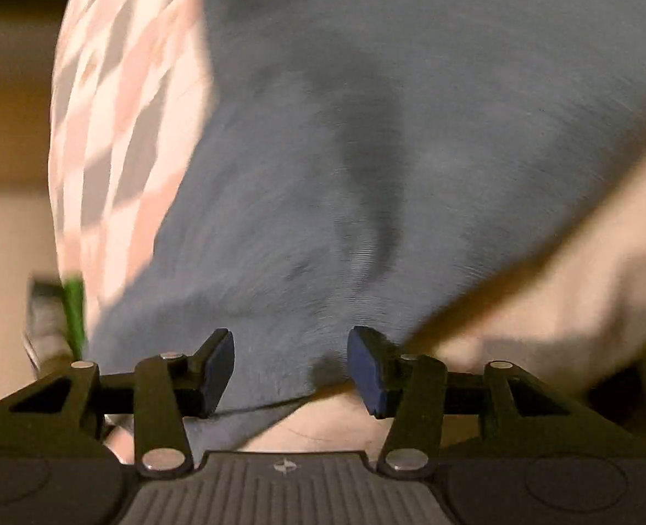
**Question:** How far is the surface at x=28, y=266 from where the picture was taken? In centimetres, please. No need to be exact.
**Answer:** About 161 centimetres.

**Question:** What's the distance from my viewpoint to the surface at x=54, y=196? In centimetres, please. No need to be exact.
**Answer:** Roughly 89 centimetres.

**Question:** The surface at x=525, y=203 vs the surface at x=389, y=409: is the first one nearer the camera? Answer yes or no.
**Answer:** no

